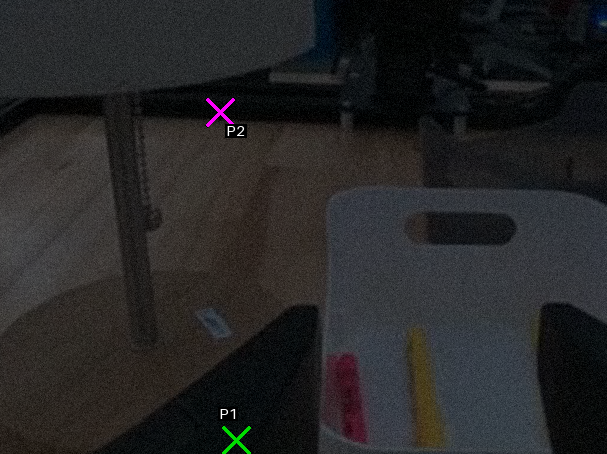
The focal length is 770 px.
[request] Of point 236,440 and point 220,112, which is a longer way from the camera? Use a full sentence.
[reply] Comparing point 220,112 and point 236,440, the more distant object is point 220,112.
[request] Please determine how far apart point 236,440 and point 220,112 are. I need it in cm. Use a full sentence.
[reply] Point 220,112 lies at a distance from point 236,440 of about 72.6 centimeters.
